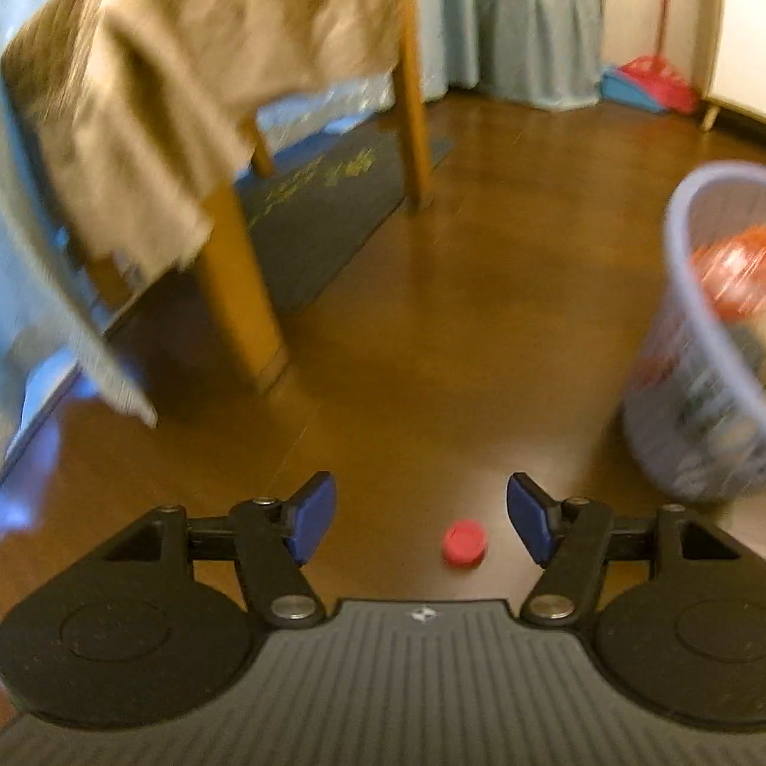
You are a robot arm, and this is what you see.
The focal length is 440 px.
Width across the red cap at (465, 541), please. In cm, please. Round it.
approximately 3 cm

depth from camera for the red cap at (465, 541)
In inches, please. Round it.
approximately 12 in

